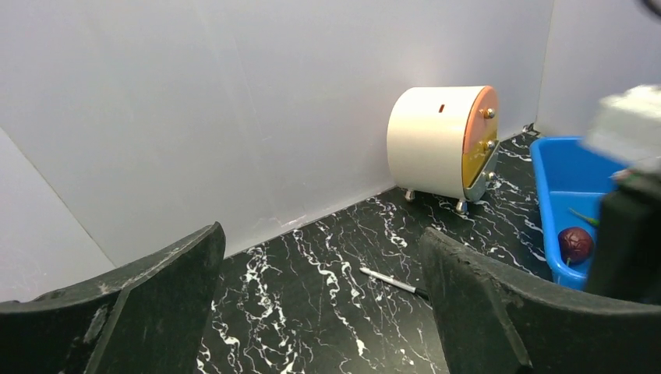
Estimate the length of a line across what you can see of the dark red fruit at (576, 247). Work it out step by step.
Physical span ≈ 6.0 cm
Edges: (573, 226), (579, 262)
Span in the image = √((579 - 573)² + (262 - 226)²) = 36 px
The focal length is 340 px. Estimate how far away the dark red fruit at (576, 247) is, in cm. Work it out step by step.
Distance from the camera = focal length · physical span / span in the image = 340 · 6.0 / 36 = 56.7 cm
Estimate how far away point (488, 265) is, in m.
0.10
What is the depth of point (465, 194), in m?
0.69
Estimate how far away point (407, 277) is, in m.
0.64
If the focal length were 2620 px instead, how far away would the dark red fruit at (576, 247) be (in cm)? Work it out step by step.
Distance from the camera = focal length · physical span / span in the image = 2620 · 6.0 / 36 = 436.7 cm
